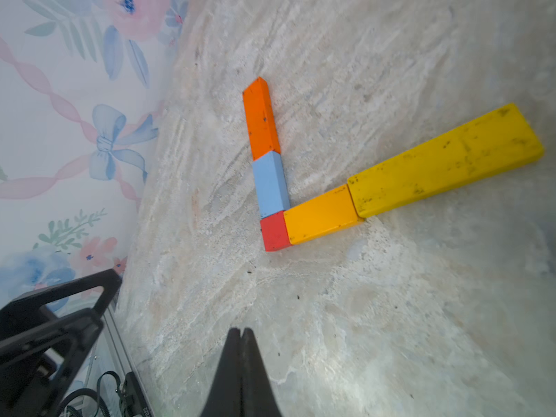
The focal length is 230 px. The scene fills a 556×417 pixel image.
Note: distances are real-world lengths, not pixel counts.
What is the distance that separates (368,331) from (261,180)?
151mm

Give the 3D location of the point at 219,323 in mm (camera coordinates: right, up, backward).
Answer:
(-72, -128, -273)

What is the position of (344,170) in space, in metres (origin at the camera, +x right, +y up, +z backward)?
(0.054, 0.030, -0.208)

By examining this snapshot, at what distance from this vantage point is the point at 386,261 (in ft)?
0.594

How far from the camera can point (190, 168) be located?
1.156ft

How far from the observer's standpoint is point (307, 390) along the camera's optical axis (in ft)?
0.662

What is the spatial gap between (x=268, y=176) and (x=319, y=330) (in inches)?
5.40

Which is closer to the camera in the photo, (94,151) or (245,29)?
(245,29)

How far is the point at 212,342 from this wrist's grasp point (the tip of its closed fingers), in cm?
21.8

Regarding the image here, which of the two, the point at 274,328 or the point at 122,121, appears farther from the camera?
the point at 122,121

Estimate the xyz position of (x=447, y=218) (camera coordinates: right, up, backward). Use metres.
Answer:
(0.105, -0.006, -0.166)

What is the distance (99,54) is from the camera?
1.285ft

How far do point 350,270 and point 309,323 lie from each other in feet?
0.187

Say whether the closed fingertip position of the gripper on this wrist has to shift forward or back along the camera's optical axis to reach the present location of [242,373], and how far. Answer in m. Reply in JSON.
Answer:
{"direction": "back", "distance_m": 0.025}

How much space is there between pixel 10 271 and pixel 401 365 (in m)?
0.606

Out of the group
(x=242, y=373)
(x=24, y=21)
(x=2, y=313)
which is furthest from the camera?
(x=24, y=21)

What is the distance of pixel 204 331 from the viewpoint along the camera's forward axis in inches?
11.31

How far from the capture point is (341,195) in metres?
0.191

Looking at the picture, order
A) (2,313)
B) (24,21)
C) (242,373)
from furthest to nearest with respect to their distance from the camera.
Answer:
(24,21)
(2,313)
(242,373)

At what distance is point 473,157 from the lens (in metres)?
0.151

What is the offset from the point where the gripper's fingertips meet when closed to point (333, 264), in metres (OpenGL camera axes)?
(0.058, 0.007, -0.109)

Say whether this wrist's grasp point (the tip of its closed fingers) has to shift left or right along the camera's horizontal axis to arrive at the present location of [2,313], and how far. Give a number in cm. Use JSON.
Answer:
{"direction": "left", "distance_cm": 18.7}

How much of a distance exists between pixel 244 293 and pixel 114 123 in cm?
43.1

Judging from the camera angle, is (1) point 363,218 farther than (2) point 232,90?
No

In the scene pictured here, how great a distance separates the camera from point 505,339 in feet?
0.475

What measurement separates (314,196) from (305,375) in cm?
14.5

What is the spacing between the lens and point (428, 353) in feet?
0.530
